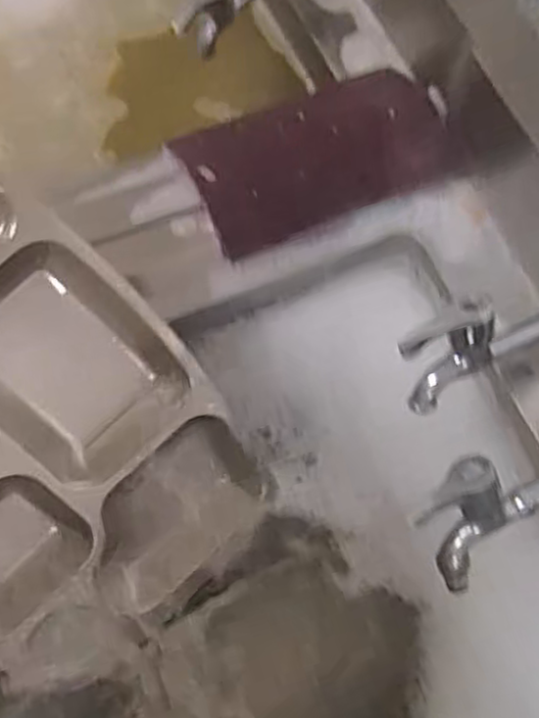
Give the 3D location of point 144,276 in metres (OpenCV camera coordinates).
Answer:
(-0.102, -0.067, 0.586)

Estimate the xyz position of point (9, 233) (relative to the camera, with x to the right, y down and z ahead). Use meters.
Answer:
(-0.161, -0.078, 0.442)

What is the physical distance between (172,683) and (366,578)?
17.2cm

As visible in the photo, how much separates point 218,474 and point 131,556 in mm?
94

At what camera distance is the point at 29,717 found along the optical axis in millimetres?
543

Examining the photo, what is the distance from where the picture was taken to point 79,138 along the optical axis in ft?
2.342

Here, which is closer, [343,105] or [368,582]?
[368,582]

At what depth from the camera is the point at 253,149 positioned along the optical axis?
2.085ft

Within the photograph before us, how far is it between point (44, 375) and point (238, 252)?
20.2 cm

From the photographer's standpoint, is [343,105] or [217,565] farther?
[343,105]

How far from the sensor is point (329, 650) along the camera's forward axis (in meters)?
0.571

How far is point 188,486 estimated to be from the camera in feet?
1.856

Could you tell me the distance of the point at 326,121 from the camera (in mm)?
647

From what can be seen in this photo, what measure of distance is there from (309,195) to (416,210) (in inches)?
3.76

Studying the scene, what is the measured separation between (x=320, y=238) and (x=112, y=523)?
0.291m

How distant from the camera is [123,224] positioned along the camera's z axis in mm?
593

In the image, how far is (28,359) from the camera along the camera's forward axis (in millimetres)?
622

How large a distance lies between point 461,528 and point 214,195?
0.335 m

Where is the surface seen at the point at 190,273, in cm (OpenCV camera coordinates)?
(-6.5, -7.0, 59.2)

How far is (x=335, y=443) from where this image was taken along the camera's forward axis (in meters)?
0.627
